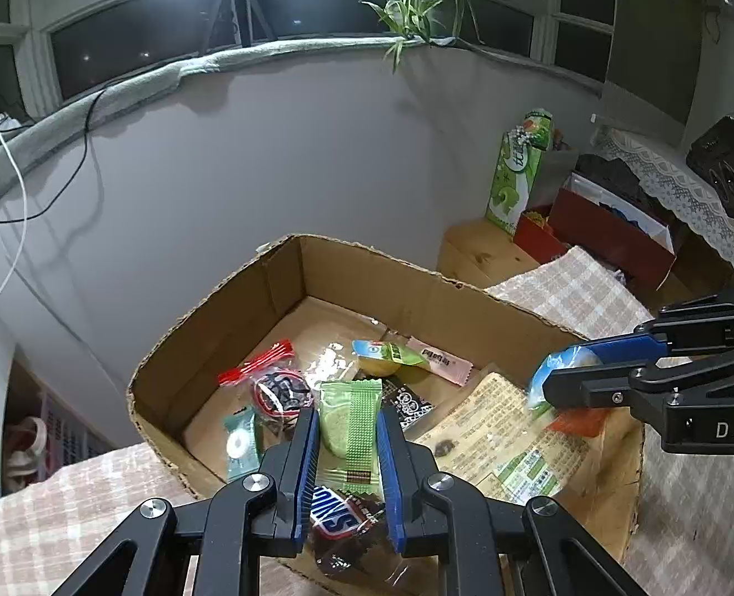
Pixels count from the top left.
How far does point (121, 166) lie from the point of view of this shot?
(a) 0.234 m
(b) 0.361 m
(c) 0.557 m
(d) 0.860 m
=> b
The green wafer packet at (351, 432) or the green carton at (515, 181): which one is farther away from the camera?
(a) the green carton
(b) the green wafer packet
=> a
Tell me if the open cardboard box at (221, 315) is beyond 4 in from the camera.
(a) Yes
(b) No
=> a
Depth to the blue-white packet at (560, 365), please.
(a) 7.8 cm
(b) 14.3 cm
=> b
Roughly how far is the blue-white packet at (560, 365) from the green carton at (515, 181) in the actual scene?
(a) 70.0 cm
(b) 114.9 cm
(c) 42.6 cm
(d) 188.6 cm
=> a
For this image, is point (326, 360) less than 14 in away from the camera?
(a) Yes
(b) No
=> a
